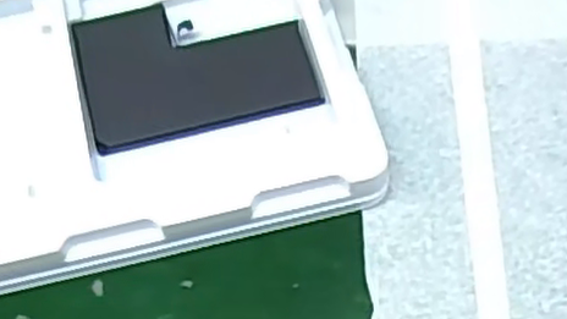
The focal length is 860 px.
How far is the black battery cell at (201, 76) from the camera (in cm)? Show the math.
Opposite edges: (80, 90), (304, 36)
Physical size ≈ 9.3 cm
Size in pixels = sqrt((304 - 80)^2 + (90 - 36)^2) = 230 px
Distance from the camera = focal length * physical size / size in pixels = 860 * 9.3 / 230 = 34.8 cm
